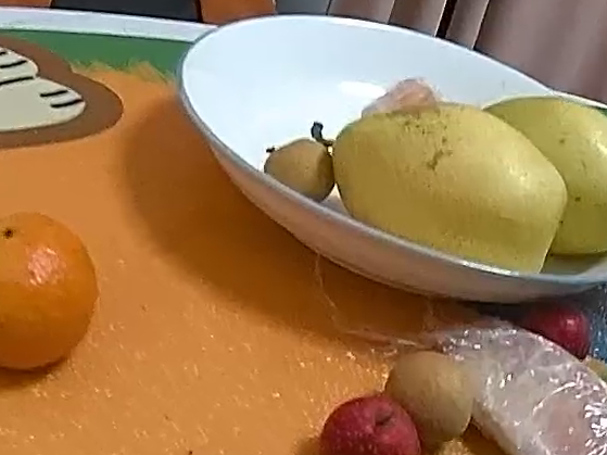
To bring the yellow-green fruit located at (445, 177) to the white bowl located at (252, 85), is the motion to the right or to the left in the image?
[A] left [B] right
[A]
In this photo, which way must the yellow-green fruit located at (445, 177) travel vertically to reach the white bowl located at (252, 85): up or down?
[A] up [B] down
[A]
